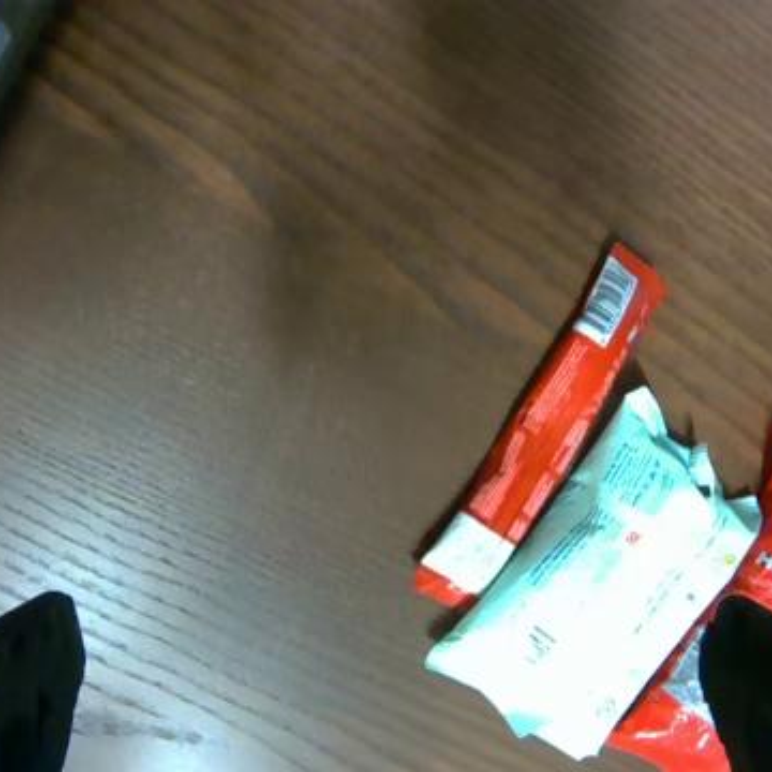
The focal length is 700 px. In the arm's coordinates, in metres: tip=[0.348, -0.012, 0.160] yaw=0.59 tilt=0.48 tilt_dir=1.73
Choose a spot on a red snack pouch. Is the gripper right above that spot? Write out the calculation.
Red snack pouch: at (522, 472)
Where the gripper would land: (286, 468)
Gap right in the picture ≈ 0.089 m
Gap up in the picture ≈ -0.002 m
Picture right, in the arm's axes = (cos(yaw), sin(yaw)) = (cos(0.59), sin(0.59)) = (0.831, 0.556)
Picture up, in the arm's axes = (-sin(yaw), cos(yaw)) = (-0.556, 0.831)
Move = gap right × picture right + gap up × picture up = 0.089 × (0.831, 0.556) + (-0.002) × (-0.556, 0.831) = (0.075, 0.048) m
Goal = tip + move = (0.348, -0.012) + (0.075, 0.048) = (0.423, 0.036) m
Length of the move = √(0.075² + 0.048²) = 0.089 m
Lined up (within 0.02 m)? 0.089 ≥ 0.02, so no
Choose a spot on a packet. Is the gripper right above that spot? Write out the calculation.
Packet: at (565, 640)
Where the gripper would land: (286, 468)
Gap right in the picture ≈ 0.102 m
Gap up in the picture ≈ -0.063 m
Picture right, in the arm's axes = (cos(yaw), sin(yaw)) = (cos(0.59), sin(0.59)) = (0.831, 0.556)
Picture up, in the arm's axes = (-sin(yaw), cos(yaw)) = (-0.556, 0.831)
Move = gap right × picture right + gap up × picture up = 0.102 × (0.831, 0.556) + (-0.063) × (-0.556, 0.831) = (0.120, 0.004) m
Goal = tip + move = (0.348, -0.012) + (0.120, 0.004) = (0.468, -0.008) m
Length of the move = √(0.120² + 0.004²) = 0.120 m
Lined up (within 0.02 m)? 0.120 ≥ 0.02, so no
